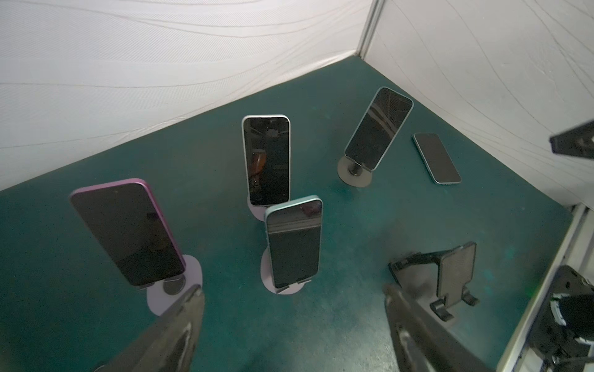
Input: Can you estimate how wide the purple phone at (127,232) actually is?
Output: 7.3 cm.
Input: Camera-wise, the purple phone at (127,232) or the silver-edged phone at (266,161), which is closer?
Output: The purple phone.
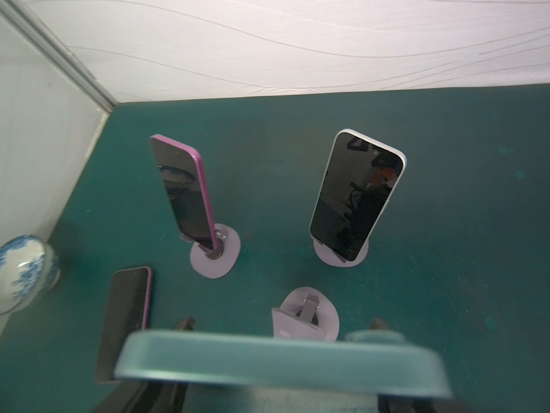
Input: Can you estimate how wide the white phone at (354,196) actually is?
Output: 6.8 cm.
Input: Camera-wise, the pink phone at (185,193) or the empty lilac stand at (327,310), which is closer?
Output: The pink phone.
